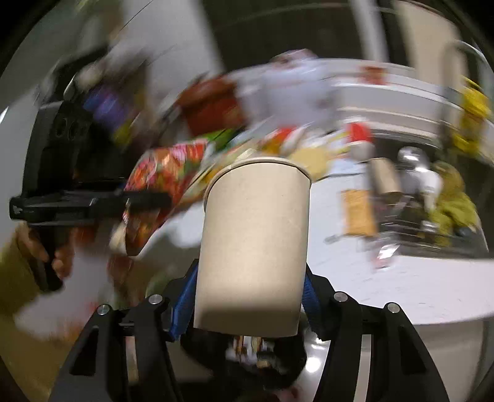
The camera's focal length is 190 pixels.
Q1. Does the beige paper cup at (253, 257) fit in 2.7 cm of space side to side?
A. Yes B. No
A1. B

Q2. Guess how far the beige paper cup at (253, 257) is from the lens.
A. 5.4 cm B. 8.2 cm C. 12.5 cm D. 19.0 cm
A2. B

